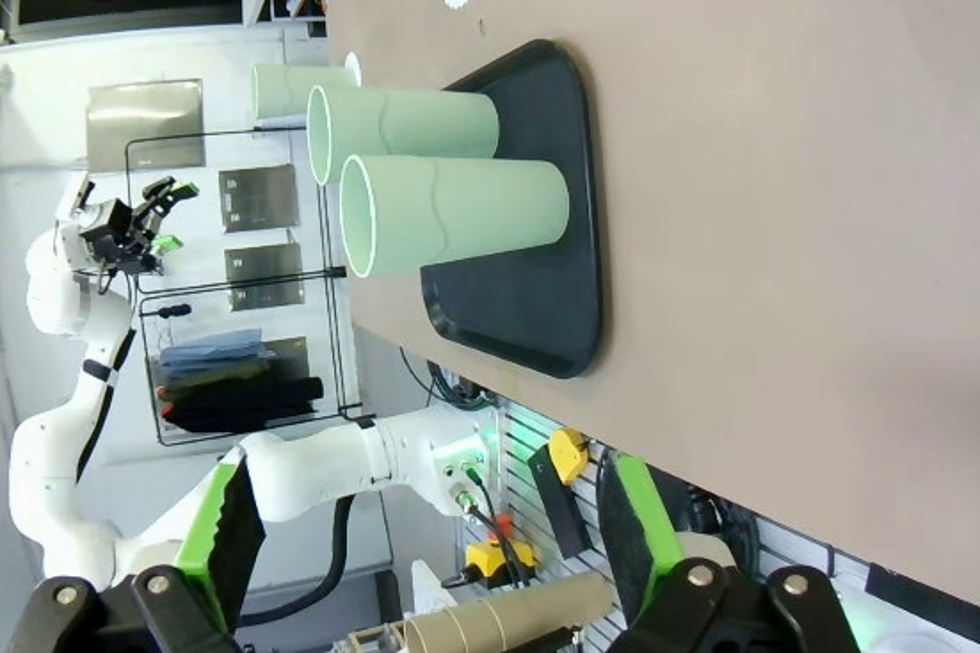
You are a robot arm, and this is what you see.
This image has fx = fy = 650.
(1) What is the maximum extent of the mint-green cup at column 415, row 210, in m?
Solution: Roughly 0.173 m.
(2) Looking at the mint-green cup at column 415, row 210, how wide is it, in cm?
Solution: I'd say 7.2 cm.
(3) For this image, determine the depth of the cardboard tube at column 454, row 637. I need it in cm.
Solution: 64.8 cm from the camera.
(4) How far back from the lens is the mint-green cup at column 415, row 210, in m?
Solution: The camera is 0.425 m from the mint-green cup at column 415, row 210.
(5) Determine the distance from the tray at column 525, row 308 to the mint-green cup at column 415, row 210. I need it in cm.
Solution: Approximately 17.7 cm.
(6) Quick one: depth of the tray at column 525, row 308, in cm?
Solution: About 55.8 cm from the camera.
